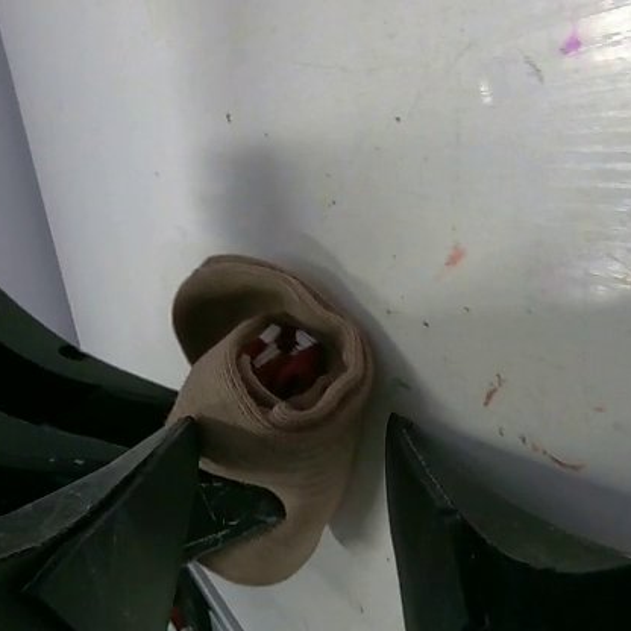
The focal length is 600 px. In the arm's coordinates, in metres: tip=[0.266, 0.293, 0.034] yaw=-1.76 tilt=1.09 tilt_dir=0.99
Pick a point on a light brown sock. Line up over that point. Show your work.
Light brown sock: pixel (293, 448)
Spot straight below the gripper: (357, 412)
Error right in the picture ≈ 0.006 m, after correcting for the viewing angle (in raw pixels, the point is left of the landing spot)
Error up in the picture ≈ 0.000 m
Picture right, in the arm's axes = (cos(yaw), sin(yaw)) = (cos(-1.76), sin(-1.76)) = (-0.188, -0.982)
Picture up, in the arm's axes = (-sin(yaw), cos(yaw)) = (0.982, -0.188)
Move = error right × picture right + error up × picture up = 0.006 × (-0.188, -0.982) + 0.000 × (0.982, -0.188) = (-0.001, -0.006) m
Target = tip + move = (0.266, 0.293) + (-0.001, -0.006) = (0.265, 0.287) m
Length of the move = √((-0.001)² + (-0.006)²) = 0.006 m
Lined up before moving (within 0.02 m)? 0.006 < 0.02, so yes
